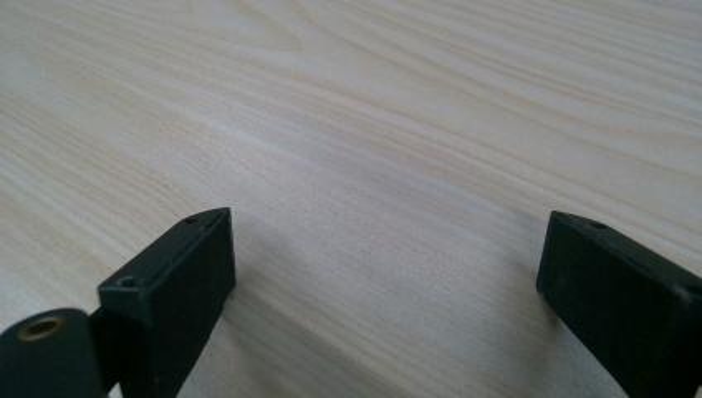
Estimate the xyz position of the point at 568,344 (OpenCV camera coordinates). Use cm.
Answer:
(5.6, 3.7, 9.2)

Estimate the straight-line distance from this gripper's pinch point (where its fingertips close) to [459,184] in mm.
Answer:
28

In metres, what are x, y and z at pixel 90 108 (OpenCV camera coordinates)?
(-0.095, -0.033, 0.131)

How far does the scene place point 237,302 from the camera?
0.098 m

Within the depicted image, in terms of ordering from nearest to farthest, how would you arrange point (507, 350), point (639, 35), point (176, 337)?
point (176, 337) < point (507, 350) < point (639, 35)

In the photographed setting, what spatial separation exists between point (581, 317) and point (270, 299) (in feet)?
0.241

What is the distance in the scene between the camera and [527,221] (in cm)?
10.9

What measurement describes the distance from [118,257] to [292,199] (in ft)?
0.173

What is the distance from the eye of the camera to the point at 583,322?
7.2cm

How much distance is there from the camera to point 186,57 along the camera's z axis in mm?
143

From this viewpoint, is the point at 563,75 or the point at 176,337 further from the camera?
the point at 563,75

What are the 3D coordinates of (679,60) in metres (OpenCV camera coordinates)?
(0.130, -0.055, 0.142)

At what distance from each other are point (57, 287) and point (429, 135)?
0.122 meters

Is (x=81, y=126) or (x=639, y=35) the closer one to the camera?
(x=81, y=126)

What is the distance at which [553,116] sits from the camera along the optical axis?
12.9cm

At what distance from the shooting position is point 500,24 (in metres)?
0.153

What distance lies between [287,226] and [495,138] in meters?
0.077

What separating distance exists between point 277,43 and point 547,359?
0.143m

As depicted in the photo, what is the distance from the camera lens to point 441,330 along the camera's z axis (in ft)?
0.308

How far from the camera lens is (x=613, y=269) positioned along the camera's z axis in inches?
2.53

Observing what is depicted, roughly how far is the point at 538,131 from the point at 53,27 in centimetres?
20.0

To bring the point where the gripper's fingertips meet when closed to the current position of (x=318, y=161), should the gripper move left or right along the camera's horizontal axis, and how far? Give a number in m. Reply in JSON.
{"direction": "left", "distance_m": 0.019}

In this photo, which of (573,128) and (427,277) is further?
(573,128)

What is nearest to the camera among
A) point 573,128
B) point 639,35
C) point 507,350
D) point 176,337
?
point 176,337

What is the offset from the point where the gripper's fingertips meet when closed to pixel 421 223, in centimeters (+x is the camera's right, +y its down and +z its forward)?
(1.3, 0.1, -0.4)

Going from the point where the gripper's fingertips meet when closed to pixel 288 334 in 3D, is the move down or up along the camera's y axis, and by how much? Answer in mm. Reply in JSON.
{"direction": "down", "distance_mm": 29}

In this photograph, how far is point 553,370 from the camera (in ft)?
0.293
